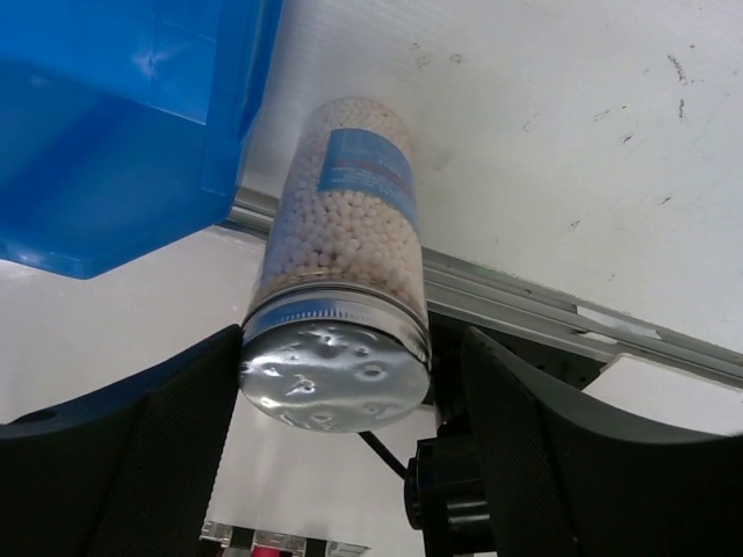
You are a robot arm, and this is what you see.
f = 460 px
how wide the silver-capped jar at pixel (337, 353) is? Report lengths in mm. 51 millimeters.
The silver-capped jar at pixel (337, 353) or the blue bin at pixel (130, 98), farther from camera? The blue bin.
